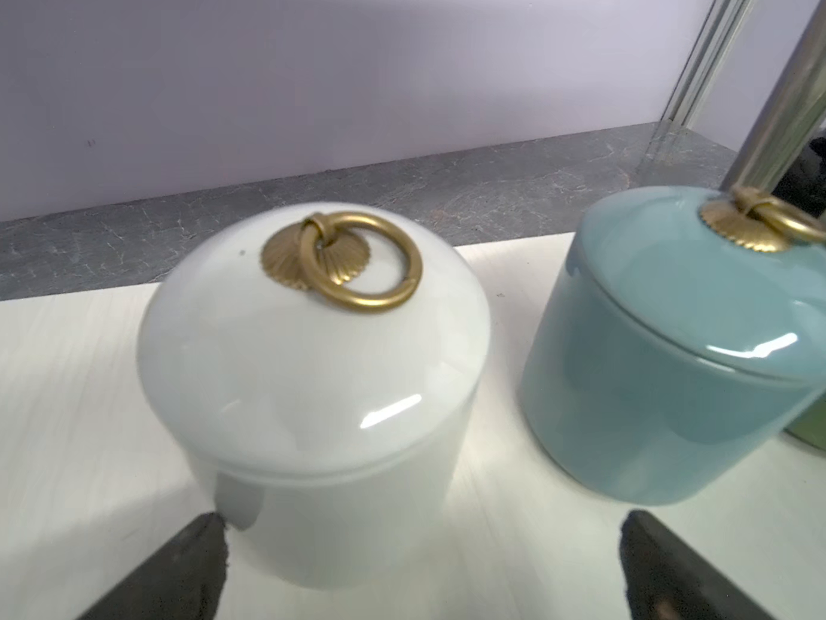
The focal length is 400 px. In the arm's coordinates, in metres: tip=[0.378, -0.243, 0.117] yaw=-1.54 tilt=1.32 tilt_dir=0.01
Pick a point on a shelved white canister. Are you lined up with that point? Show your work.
Shelved white canister: pixel (314, 388)
Where the gripper would land, going straight down: (415, 534)
Offset right in the picture ≈ -0.020 m
Offset up in the picture ≈ 0.004 m
Picture right, in the arm's axes = (cos(yaw), sin(yaw)) = (cos(-1.54), sin(-1.54)) = (0.031, -1.000)
Picture up, in the arm's axes = (-sin(yaw), cos(yaw)) = (1.000, 0.031)
Move = offset right × picture right + offset up × picture up = -0.020 × (0.031, -1.000) + 0.004 × (1.000, 0.031) = (0.003, 0.020) m
Goal = tip + move = (0.378, -0.243) + (0.003, 0.020) = (0.381, -0.223) m
Distance to move = √(0.003² + 0.020²) = 0.02022 m
Lined up (within 0.02 m)? 0.02022 ≥ 0.02, so no
